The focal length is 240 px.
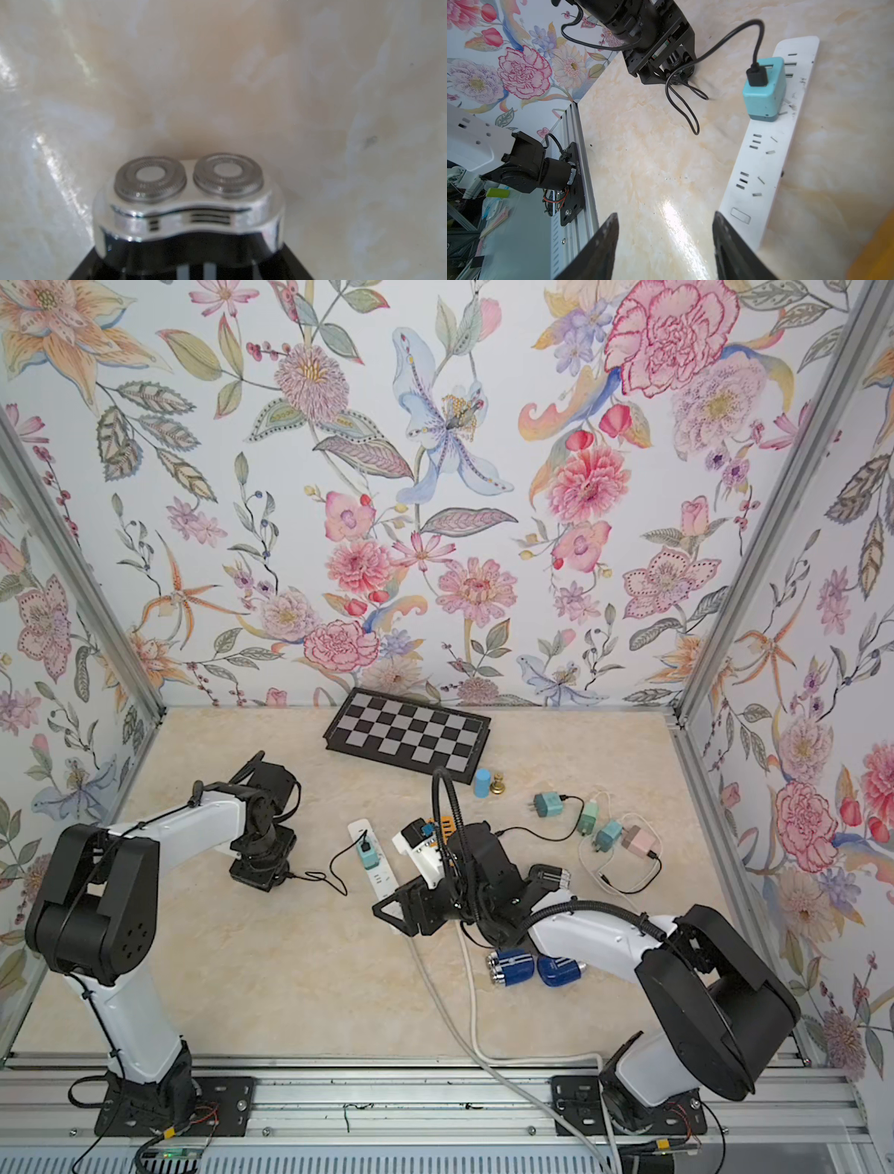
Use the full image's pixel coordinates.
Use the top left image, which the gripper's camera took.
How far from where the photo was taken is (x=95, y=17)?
6.7 centimetres

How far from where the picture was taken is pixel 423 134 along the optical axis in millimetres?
114

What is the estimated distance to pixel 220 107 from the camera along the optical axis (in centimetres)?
8.8

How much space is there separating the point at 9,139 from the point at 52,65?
0.096 ft

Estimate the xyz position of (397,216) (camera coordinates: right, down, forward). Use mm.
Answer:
(78, 31, 128)

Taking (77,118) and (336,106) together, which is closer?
(77,118)

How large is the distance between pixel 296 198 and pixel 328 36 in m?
0.061

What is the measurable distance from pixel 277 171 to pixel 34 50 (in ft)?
0.314

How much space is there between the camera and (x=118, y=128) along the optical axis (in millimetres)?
82

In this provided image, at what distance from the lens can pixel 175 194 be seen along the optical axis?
66mm

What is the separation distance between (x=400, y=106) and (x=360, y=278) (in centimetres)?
8.2

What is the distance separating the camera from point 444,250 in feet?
0.472

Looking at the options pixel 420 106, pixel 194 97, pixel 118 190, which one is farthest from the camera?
pixel 420 106

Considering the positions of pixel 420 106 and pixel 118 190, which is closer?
pixel 118 190

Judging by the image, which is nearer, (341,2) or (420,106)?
(341,2)

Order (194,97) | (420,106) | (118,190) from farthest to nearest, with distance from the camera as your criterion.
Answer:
(420,106) → (194,97) → (118,190)

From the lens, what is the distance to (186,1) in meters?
0.072

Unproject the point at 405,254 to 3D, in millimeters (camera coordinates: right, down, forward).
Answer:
(87, 51, 139)

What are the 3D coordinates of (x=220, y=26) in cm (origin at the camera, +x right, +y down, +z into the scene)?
(-0.1, -3.5, 7.8)

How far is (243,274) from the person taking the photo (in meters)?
0.070

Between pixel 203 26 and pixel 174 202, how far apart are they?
5.2 cm

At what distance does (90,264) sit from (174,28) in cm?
6.8

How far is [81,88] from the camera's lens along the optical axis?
0.242 feet
